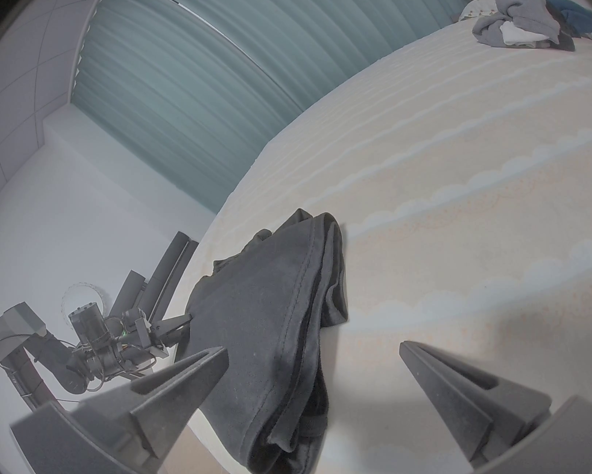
Distance from camera to the surface at (333, 325): does it exceed 27 cm?
Answer: Nope
Let me check the distance from the surface at (397, 187) to the surface at (421, 307). Use cm. Just the number.
Answer: 10.4
What depth would a depth sensor at the camera report for the surface at (135, 282) in cm? Just the number.
Answer: 146.4
the depth at the surface at (262, 347) in cm? Just the number.
Answer: 12.5
distance the surface at (186, 105) and the surface at (376, 303)
Use cm. Just the number.
Answer: 198.3
State how much farther from the camera the surface at (186, 105) is than the surface at (421, 307). Use cm. Just the number.
Answer: 126.2
